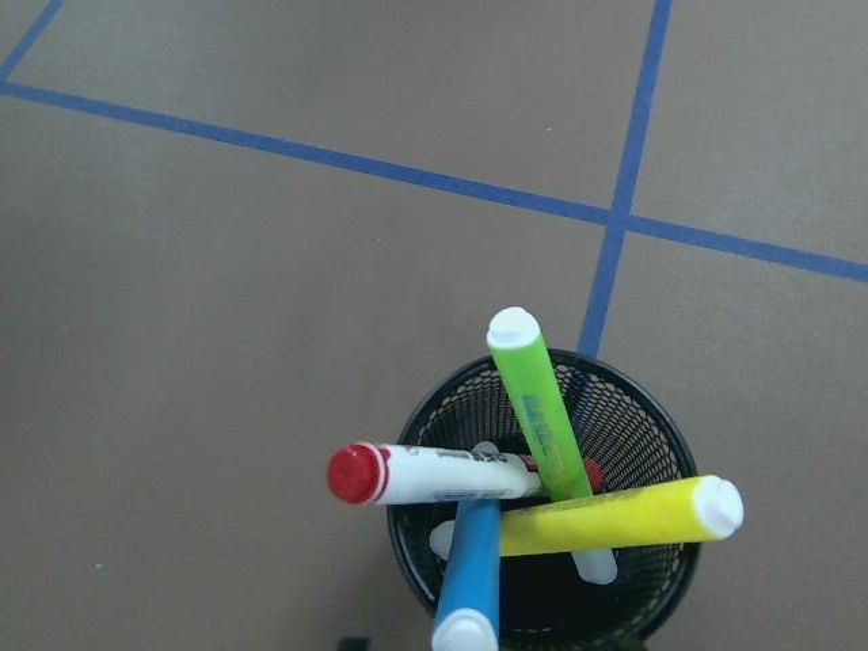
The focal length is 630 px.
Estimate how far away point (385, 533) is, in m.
0.272
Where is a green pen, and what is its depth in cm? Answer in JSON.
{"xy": [517, 345], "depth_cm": 17.7}
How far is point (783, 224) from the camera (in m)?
0.319
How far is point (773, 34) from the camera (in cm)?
37.0
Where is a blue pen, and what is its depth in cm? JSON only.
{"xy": [468, 606], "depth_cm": 15.2}
